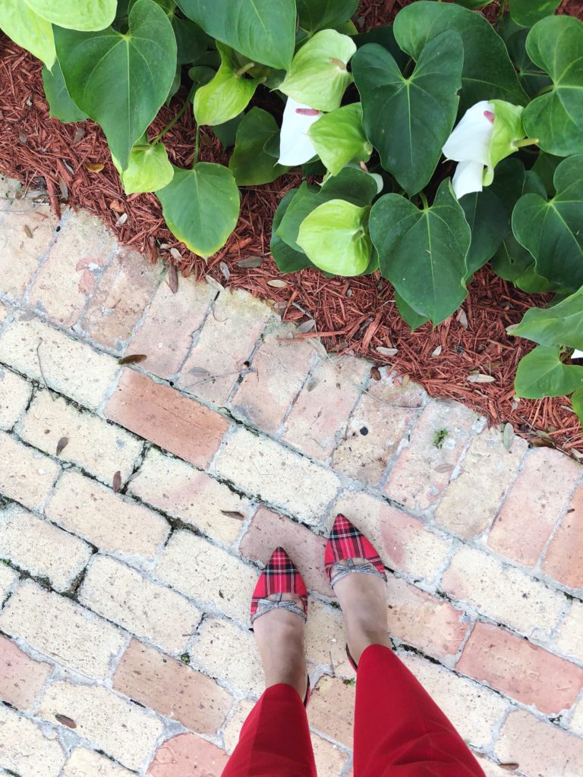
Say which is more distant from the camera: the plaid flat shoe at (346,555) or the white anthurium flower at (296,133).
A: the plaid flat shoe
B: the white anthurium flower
A

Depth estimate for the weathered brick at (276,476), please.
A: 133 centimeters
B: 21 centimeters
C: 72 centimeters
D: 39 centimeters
A

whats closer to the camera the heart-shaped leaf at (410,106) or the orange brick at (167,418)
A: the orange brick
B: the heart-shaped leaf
B

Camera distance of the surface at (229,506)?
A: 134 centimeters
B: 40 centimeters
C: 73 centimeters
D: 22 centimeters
A

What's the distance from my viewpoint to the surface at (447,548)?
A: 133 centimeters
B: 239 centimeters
A

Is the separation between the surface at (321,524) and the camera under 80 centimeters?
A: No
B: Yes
A

